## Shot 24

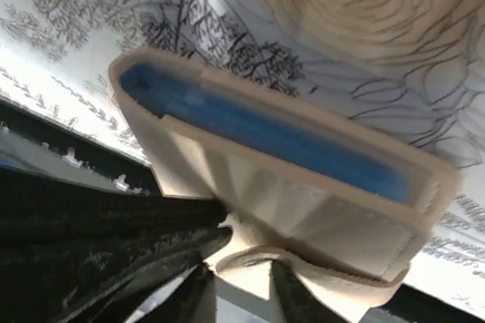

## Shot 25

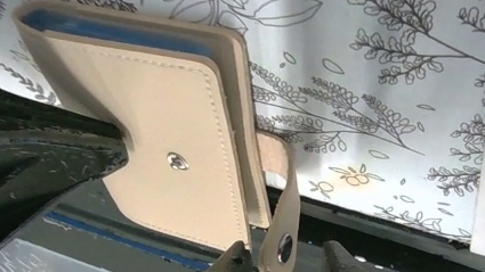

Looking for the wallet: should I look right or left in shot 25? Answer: left
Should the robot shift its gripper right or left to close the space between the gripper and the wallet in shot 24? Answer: right
